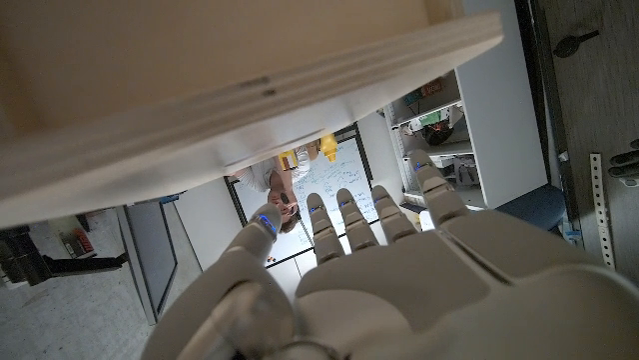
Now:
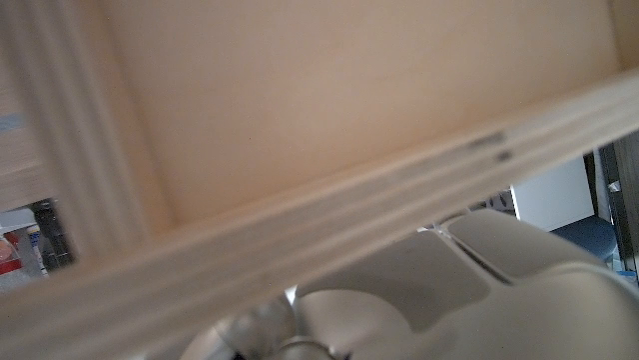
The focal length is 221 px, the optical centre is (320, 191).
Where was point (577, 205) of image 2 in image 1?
[532, 175]
